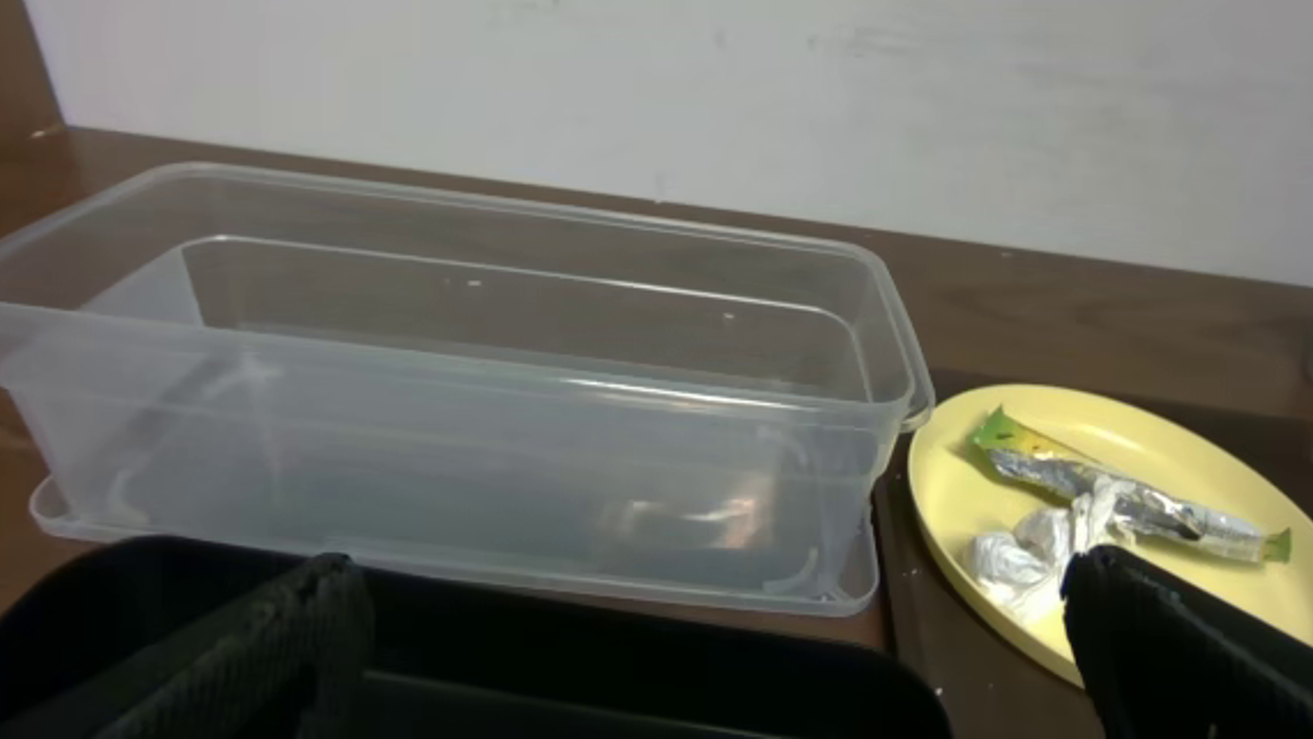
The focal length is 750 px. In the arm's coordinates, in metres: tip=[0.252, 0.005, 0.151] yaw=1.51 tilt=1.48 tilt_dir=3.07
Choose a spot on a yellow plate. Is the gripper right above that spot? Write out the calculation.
Yellow plate: pixel (1302, 592)
Where the gripper would land: below the picture
Offset right in the picture ≈ 0.271 m
Offset up in the picture ≈ 0.144 m
Picture right, in the arm's axes = (cos(yaw), sin(yaw)) = (cos(1.51), sin(1.51)) = (0.061, 0.998)
Picture up, in the arm's axes = (-sin(yaw), cos(yaw)) = (-0.998, 0.061)
Move = offset right × picture right + offset up × picture up = 0.271 × (0.061, 0.998) + 0.144 × (-0.998, 0.061) = (-0.127, 0.279) m
Target = tip + move = (0.252, 0.005) + (-0.127, 0.279) = (0.125, 0.284) m
Length of the move = √((-0.127)² + 0.279²) = 0.307 m
Lined up (within 0.02 m)? 0.307 ≥ 0.02, so no
